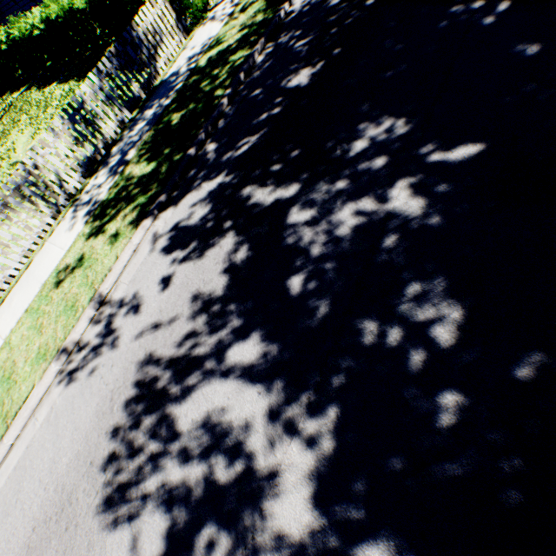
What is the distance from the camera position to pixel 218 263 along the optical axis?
14.9 feet

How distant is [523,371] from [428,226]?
176 cm

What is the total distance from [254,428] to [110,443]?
2309 millimetres

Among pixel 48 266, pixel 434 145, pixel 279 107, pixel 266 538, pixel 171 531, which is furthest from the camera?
pixel 48 266

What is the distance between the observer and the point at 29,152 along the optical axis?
21.3 ft

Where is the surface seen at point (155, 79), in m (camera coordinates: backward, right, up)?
(-8.56, -3.79, 6.11)

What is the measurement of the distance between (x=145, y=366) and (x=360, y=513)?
3392 mm

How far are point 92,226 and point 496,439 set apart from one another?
7.77 metres

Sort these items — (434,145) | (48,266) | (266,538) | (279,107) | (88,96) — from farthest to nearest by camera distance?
1. (88,96)
2. (48,266)
3. (279,107)
4. (434,145)
5. (266,538)

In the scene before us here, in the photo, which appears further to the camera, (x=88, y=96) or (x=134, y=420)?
(x=88, y=96)

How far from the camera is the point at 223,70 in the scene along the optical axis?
686cm

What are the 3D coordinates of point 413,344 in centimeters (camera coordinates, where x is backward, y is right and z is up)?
(-296, 144, -71)

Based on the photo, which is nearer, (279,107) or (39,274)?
(279,107)

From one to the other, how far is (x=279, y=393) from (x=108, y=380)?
2998mm

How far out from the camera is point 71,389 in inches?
186

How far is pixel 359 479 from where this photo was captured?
2684 mm

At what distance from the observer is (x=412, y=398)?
9.09ft

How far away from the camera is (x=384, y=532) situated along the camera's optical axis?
246 cm

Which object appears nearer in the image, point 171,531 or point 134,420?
point 171,531

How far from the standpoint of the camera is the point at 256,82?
627cm

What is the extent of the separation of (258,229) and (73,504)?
4.67 meters

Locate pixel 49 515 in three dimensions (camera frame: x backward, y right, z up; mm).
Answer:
(-3904, -3203, -3337)

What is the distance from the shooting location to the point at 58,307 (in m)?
5.64
